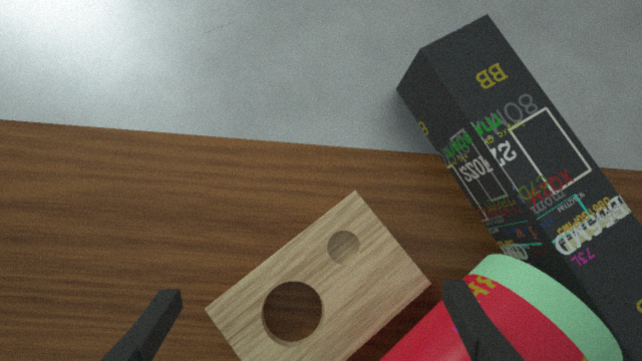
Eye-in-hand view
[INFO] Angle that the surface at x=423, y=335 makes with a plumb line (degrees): 13 degrees
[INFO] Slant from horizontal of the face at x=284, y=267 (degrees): 0 degrees
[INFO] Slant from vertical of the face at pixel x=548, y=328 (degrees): 74 degrees
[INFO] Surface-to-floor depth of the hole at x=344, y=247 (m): 0.006 metres
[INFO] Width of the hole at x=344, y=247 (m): 0.018 metres
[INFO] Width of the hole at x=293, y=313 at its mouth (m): 0.032 metres
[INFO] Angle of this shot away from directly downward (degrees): 13 degrees
